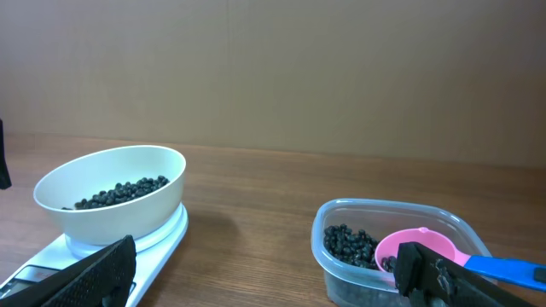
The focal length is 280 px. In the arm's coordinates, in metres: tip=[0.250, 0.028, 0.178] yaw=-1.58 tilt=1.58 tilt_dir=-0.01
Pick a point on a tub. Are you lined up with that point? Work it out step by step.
Tub: at (340, 213)
Where the gripper would land if lowered straight down: below the picture
Error right in the picture ≈ 0.081 m
Error up in the picture ≈ 0.197 m
Picture right, in the arm's axes = (cos(yaw), sin(yaw)) = (cos(-1.58), sin(-1.58)) = (-0.009, -1.000)
Picture up, in the arm's axes = (-sin(yaw), cos(yaw)) = (1.000, -0.009)
Move = error right × picture right + error up × picture up = 0.081 × (-0.009, -1.000) + 0.197 × (1.000, -0.009) = (0.196, -0.083) m
Goal = tip + move = (0.250, 0.028) + (0.196, -0.083) = (0.446, -0.055) m
Length of the move = √(0.196² + (-0.083)²) = 0.213 m
Lined up (within 0.02 m)? 0.213 ≥ 0.02, so no
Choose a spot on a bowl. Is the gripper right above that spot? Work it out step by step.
Bowl: at (112, 209)
Where the gripper would land if lowered straight down: below the picture
Error right in the picture ≈ -0.158 m
Error up in the picture ≈ 0.154 m
Picture right, in the arm's axes = (cos(yaw), sin(yaw)) = (cos(-1.58), sin(-1.58)) = (-0.009, -1.000)
Picture up, in the arm's axes = (-sin(yaw), cos(yaw)) = (1.000, -0.009)
Move = error right × picture right + error up × picture up = -0.158 × (-0.009, -1.000) + 0.154 × (1.000, -0.009) = (0.155, 0.157) m
Goal = tip + move = (0.250, 0.028) + (0.155, 0.157) = (0.405, 0.185) m
Length of the move = √(0.155² + 0.157²) = 0.221 m
Lined up (within 0.02 m)? 0.221 ≥ 0.02, so no
